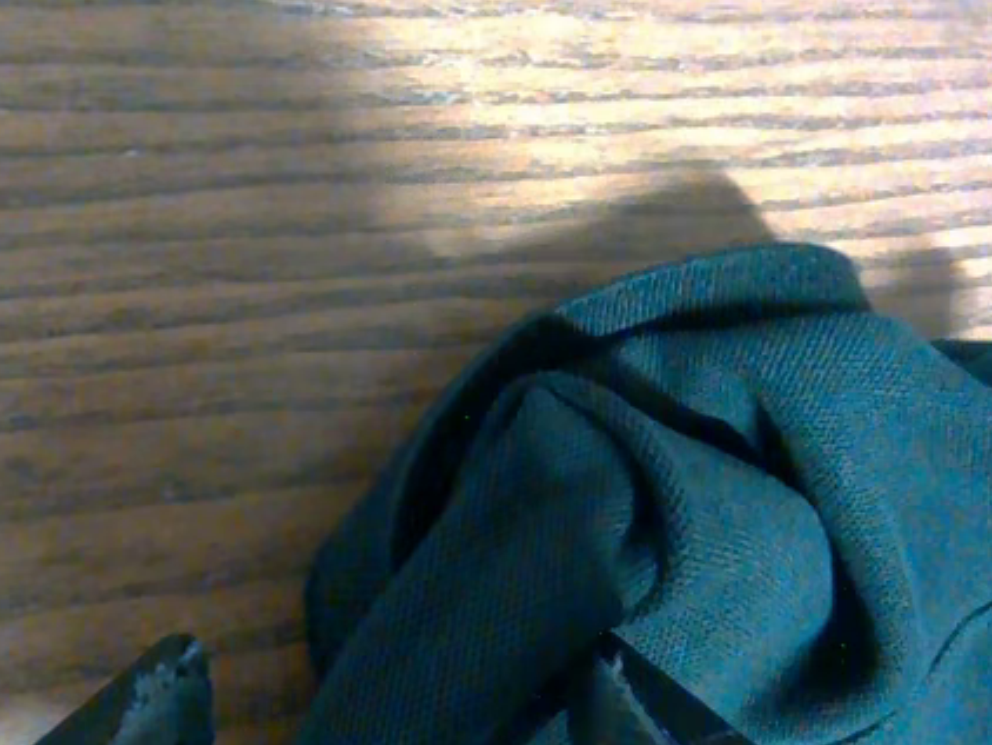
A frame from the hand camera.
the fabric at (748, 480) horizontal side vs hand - right
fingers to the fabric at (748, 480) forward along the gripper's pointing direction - 1.6 centimeters
